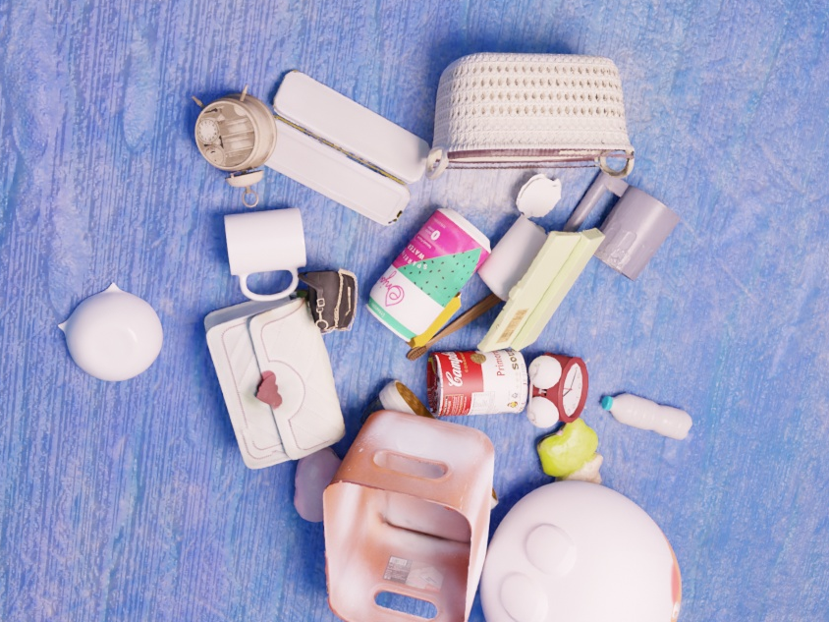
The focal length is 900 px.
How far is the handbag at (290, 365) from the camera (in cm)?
113.7
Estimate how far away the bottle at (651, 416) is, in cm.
129.7
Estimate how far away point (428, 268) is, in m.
1.112
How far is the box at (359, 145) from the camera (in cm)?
112.6
